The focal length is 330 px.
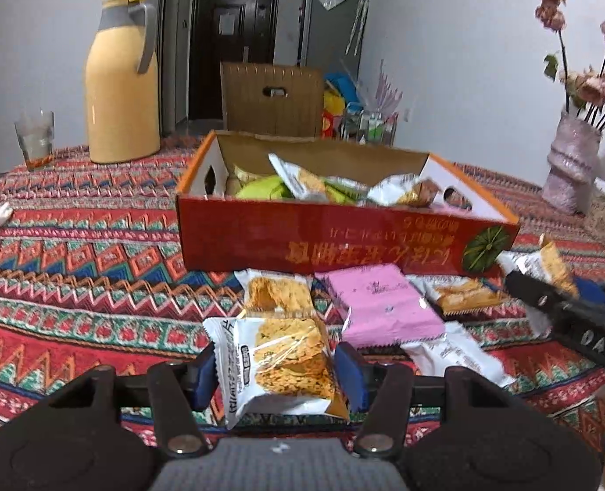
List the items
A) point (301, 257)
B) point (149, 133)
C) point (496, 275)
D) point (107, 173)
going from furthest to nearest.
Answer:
point (149, 133)
point (107, 173)
point (496, 275)
point (301, 257)

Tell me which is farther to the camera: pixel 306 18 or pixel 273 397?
pixel 306 18

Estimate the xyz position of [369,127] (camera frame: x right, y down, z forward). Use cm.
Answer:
(41.8, -73.3, 192.4)

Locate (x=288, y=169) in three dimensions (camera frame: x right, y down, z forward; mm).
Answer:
(-14, -76, 324)

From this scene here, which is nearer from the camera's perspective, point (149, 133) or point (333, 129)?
point (149, 133)

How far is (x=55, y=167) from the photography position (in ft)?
1.57

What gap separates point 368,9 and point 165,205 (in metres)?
3.02

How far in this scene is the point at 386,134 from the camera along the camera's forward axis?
2032 millimetres

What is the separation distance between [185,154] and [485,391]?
0.57 m

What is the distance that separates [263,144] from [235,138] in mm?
40

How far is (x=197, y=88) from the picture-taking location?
420.5 cm

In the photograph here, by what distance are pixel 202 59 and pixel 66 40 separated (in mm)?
2447

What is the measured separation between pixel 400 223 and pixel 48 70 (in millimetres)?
3152

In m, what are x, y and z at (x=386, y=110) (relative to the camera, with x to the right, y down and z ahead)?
(0.599, -0.958, 2.140)

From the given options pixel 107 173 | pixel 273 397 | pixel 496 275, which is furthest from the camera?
pixel 107 173

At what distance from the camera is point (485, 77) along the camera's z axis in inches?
42.21

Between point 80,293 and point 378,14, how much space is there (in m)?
2.86

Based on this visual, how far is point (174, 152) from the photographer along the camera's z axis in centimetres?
55.9

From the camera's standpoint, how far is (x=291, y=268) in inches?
10.95

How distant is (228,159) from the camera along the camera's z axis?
1.445ft

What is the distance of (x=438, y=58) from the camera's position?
1422mm

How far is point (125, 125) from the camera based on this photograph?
476mm

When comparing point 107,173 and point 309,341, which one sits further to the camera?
point 107,173
